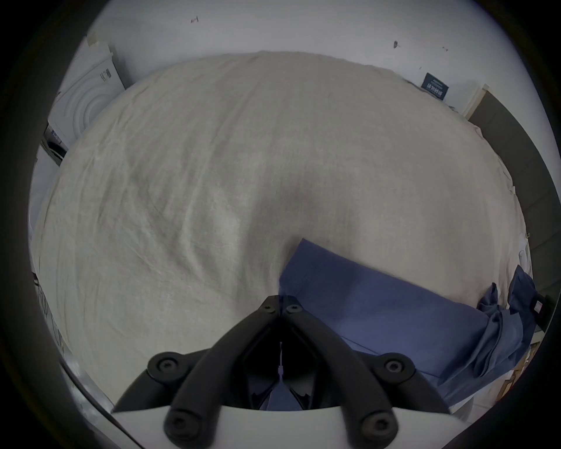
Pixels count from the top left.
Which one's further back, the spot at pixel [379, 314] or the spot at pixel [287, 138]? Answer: The spot at pixel [287, 138].
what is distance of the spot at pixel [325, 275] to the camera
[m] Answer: 0.125 m.
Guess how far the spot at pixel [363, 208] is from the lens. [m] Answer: 0.145 m.
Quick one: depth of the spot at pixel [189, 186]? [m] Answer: 0.150 m.
